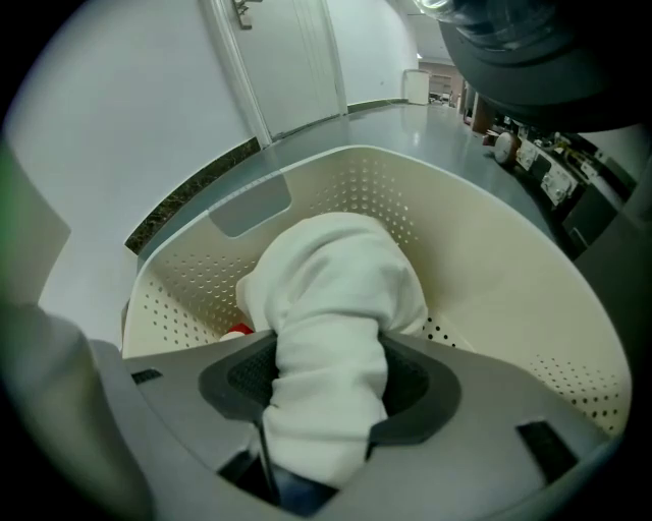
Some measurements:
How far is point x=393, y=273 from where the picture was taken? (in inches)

Its depth is about 3.3 in.

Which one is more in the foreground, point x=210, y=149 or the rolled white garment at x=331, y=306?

It looks like the rolled white garment at x=331, y=306 is nearer.

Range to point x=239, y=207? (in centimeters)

It's about 12.3 cm away.

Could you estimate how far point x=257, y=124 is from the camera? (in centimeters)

About 70.8 cm.

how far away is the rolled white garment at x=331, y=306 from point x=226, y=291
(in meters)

Looks like 0.143 m.

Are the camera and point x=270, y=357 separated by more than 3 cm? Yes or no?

yes

